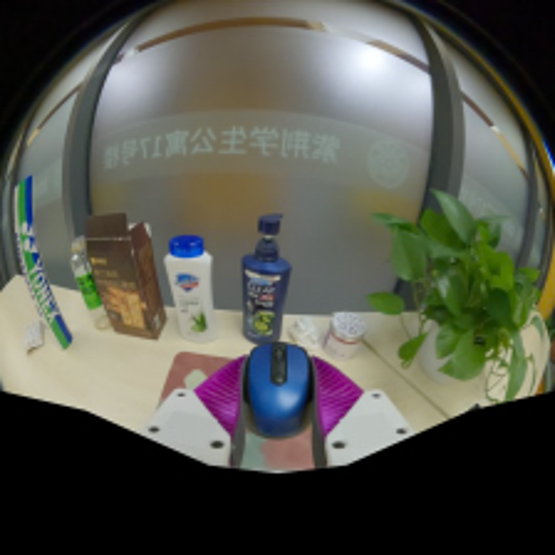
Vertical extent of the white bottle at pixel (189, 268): 20 cm
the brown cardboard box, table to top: 25 cm
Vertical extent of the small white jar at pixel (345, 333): 7 cm
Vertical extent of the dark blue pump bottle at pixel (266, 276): 24 cm
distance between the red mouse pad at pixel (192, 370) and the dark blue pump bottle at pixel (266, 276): 21 cm
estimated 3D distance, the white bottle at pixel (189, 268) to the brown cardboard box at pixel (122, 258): 12 cm
